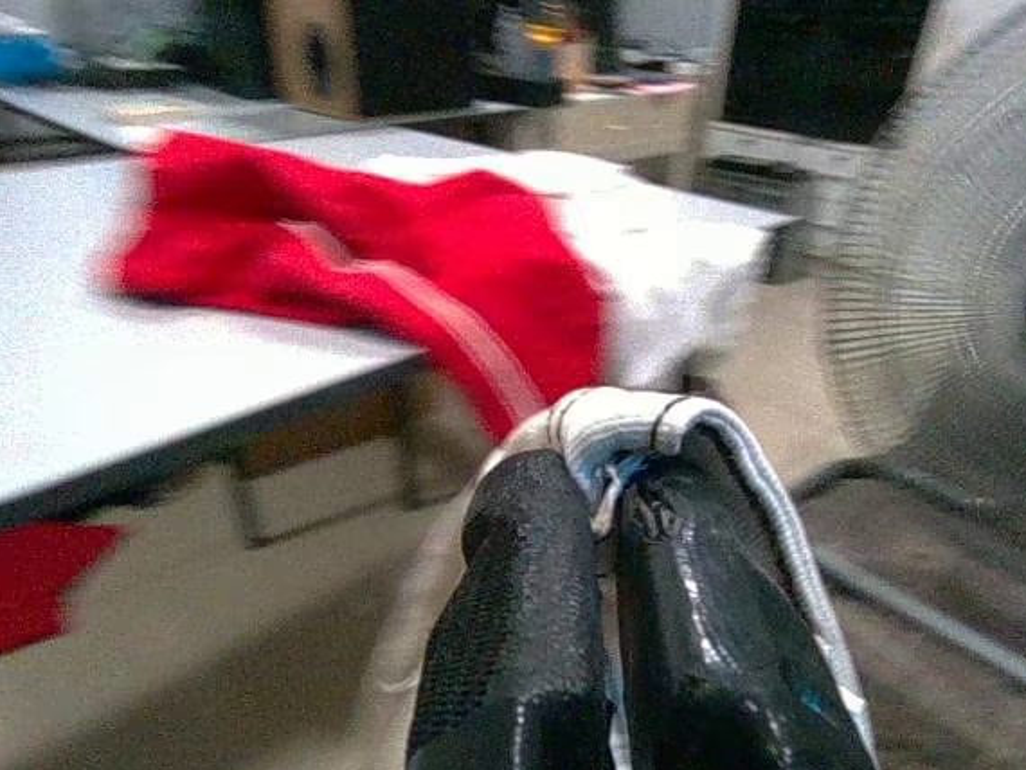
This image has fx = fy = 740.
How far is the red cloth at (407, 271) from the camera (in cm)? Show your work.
True size ≈ 33.8 cm
Endpoints: (151, 172), (599, 346)
Size in the image = sqrt((599 - 151)^2 + (346 - 172)^2) = 481 px
Depth = focal length * true size / size in the image = 740 * 33.8 / 481 = 52.0 cm
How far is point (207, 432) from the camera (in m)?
0.386
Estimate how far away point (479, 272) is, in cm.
49.1
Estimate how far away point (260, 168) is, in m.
0.509
